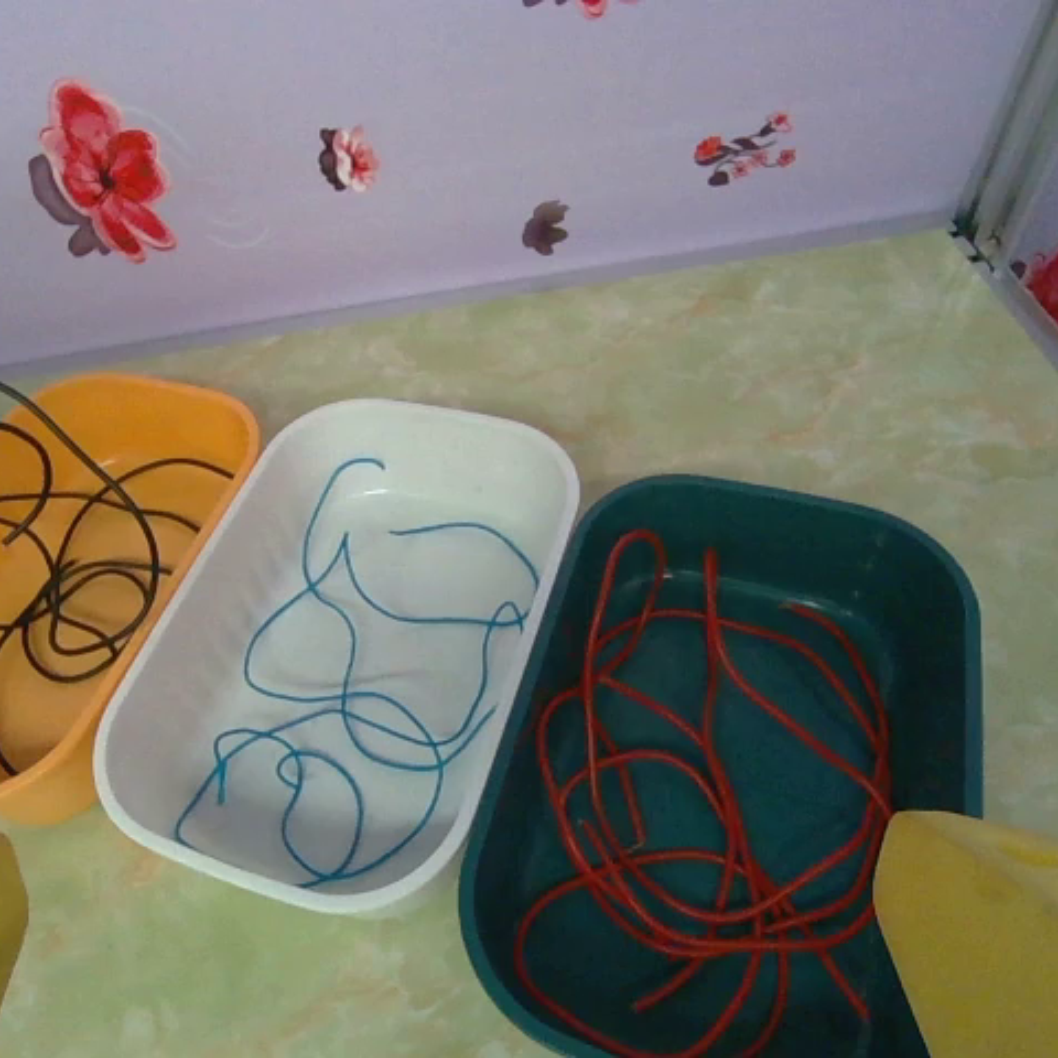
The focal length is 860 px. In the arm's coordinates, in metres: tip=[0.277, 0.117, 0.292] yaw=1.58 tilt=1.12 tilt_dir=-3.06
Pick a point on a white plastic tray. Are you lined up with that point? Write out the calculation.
White plastic tray: at (525, 497)
Spot straight below the gripper: below the image
Offset right in the image ≈ 0.009 m
Offset up in the image ≈ 0.268 m
Image right, in the arm's axes = (cos(yaw), sin(yaw)) = (cos(1.58), sin(1.58)) = (-0.009, 1.000)
Image up, in the arm's axes = (-sin(yaw), cos(yaw)) = (-1.000, -0.009)
Move = offset right × image right + offset up × image up = 0.009 × (-0.009, 1.000) + 0.268 × (-1.000, -0.009) = (-0.268, 0.007) m
Goal = tip + move = (0.277, 0.117) + (-0.268, 0.007) = (0.009, 0.124) m
Length of the move = √((-0.268)² + 0.007²) = 0.268 m
Lined up (within 0.02 m)? 0.268 ≥ 0.02, so no
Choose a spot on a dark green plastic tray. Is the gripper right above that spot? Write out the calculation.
Dark green plastic tray: at (944, 596)
Spot straight below the gripper: below the image
Offset right in the image ≈ 0.176 m
Offset up in the image ≈ 0.168 m
Image right, in the arm's axes = (cos(yaw), sin(yaw)) = (cos(1.58), sin(1.58)) = (-0.009, 1.000)
Image up, in the arm's axes = (-sin(yaw), cos(yaw)) = (-1.000, -0.009)
Move = offset right × image right + offset up × image up = 0.176 × (-0.009, 1.000) + 0.168 × (-1.000, -0.009) = (-0.170, 0.174) m
Goal = tip + move = (0.277, 0.117) + (-0.170, 0.174) = (0.107, 0.291) m
Length of the move = √((-0.170)² + 0.174²) = 0.243 m
Lined up (within 0.02 m)? 0.243 ≥ 0.02, so no
